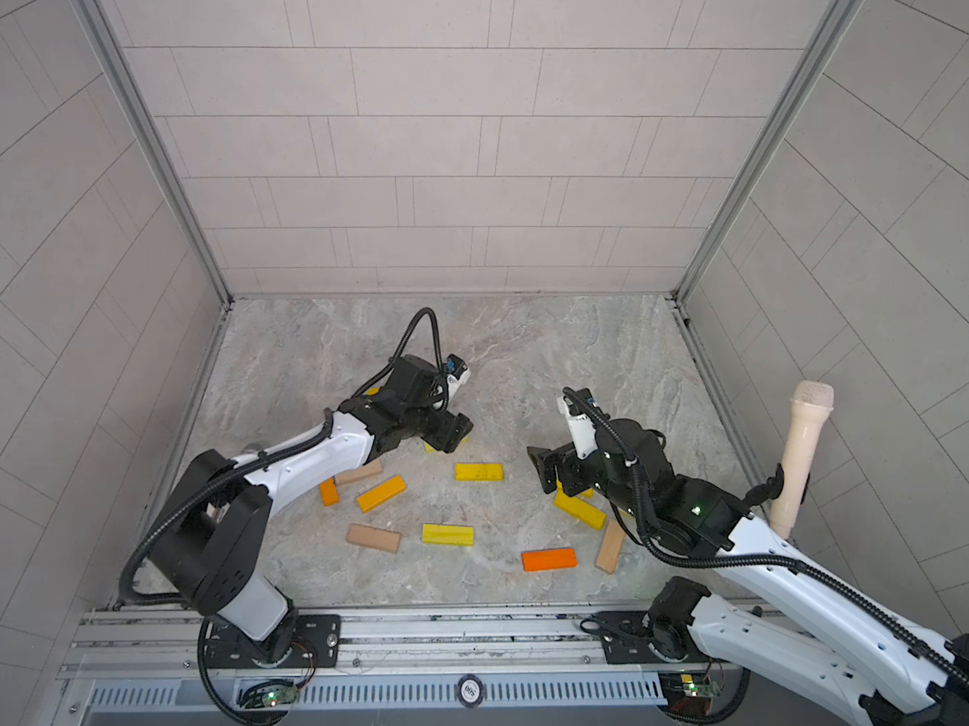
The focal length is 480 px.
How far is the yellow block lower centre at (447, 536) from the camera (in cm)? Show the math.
Endpoints: (420, 536), (474, 536)
Actual span ≈ 9.6 cm
Apparent span = 474 - 420 = 54 px
Depth = focal length * actual span / apparent span = 480 * 9.6 / 54 = 85.3 cm
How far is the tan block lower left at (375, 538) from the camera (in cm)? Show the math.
Endpoints: (348, 533), (402, 544)
Actual span ≈ 9.8 cm
Apparent span = sqrt((402 - 348)^2 + (544 - 533)^2) = 55 px
Depth = focal length * actual span / apparent span = 480 * 9.8 / 55 = 85.5 cm
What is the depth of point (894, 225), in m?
0.71
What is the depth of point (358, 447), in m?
0.60
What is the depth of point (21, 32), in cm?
66.6
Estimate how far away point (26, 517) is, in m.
0.64
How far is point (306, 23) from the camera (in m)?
0.79
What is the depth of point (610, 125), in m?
0.93
